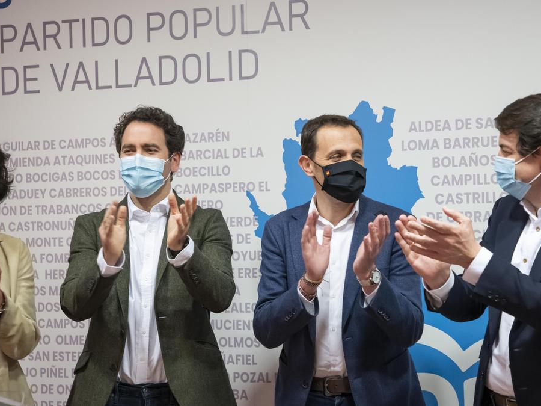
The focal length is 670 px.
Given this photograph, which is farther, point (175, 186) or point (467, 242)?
point (175, 186)

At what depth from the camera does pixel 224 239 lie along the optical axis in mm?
3066

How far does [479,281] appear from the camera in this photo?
225cm

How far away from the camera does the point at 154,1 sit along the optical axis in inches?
158

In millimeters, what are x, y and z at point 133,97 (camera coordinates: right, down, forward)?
(-832, -637, 4038)

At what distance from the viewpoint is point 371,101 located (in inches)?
145

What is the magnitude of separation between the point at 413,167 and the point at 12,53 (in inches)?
102

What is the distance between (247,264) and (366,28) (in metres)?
1.49

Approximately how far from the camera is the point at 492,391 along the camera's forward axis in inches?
104

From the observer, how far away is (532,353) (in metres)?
2.41

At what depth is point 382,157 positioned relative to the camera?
3681 millimetres

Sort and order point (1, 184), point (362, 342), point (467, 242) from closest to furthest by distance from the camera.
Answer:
point (467, 242) → point (362, 342) → point (1, 184)

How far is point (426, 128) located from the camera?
3.62 meters

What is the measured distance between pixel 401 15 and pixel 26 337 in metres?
2.53

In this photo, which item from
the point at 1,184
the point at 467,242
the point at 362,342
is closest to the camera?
the point at 467,242

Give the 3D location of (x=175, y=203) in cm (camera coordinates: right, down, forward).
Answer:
(-37, 0, 264)

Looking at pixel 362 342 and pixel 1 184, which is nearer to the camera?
pixel 362 342

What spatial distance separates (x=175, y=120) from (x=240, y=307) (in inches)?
45.9

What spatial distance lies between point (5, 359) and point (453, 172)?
2.42 metres

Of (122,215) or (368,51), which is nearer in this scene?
(122,215)

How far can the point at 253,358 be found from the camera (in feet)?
12.6

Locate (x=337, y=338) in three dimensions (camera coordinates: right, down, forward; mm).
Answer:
(279, 562, 2765)

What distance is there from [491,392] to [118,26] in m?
2.94
